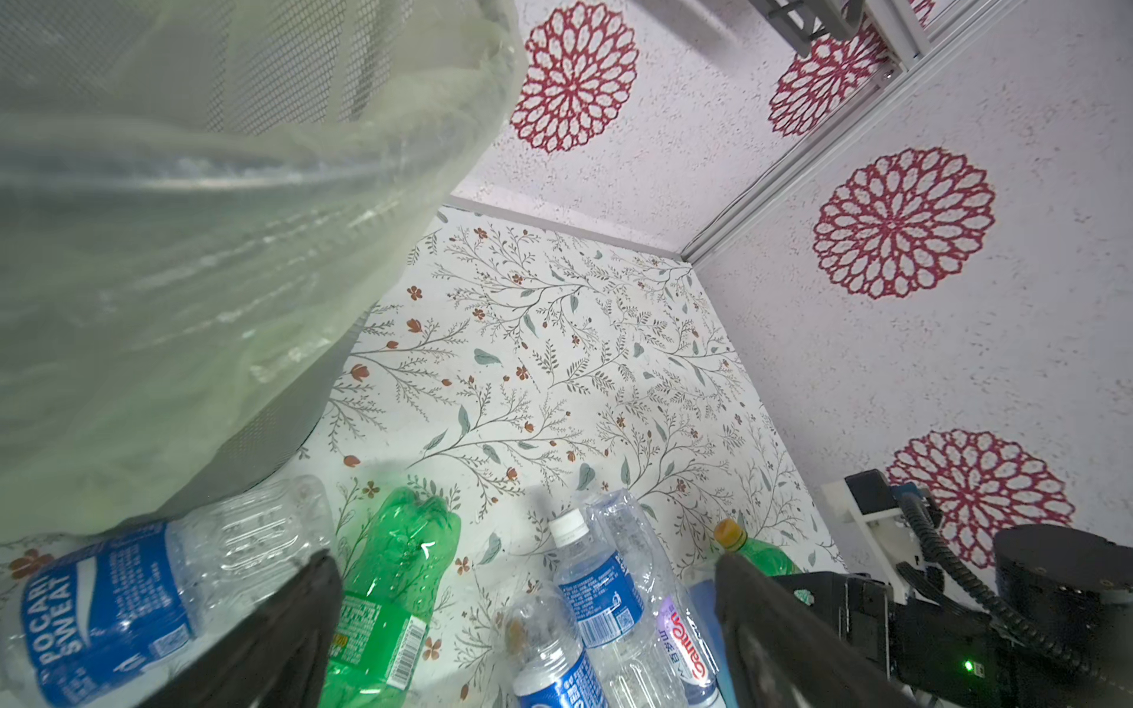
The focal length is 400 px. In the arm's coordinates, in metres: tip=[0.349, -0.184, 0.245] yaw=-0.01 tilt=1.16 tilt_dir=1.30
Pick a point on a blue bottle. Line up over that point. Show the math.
Blue bottle: at (123, 600)
Where the gripper would land: (378, 620)
Gap right in the picture: about -0.114 m
Gap up in the picture: about 0.004 m
Picture right, in the arm's axes = (cos(yaw), sin(yaw)) = (cos(-0.01), sin(-0.01)) = (1.000, -0.010)
Picture up, in the arm's axes = (-sin(yaw), cos(yaw)) = (0.010, 1.000)
Move = gap right * picture right + gap up * picture up = -0.114 * (1.000, -0.010) + 0.004 * (0.010, 1.000) = (-0.114, 0.005) m
Goal = tip + move = (0.349, -0.184) + (-0.114, 0.005) = (0.235, -0.179) m
Distance to move = sqrt((-0.114)^2 + 0.005^2) = 0.114 m
Lined up before moving (within 0.02 m)? 0.114 >= 0.02, so no
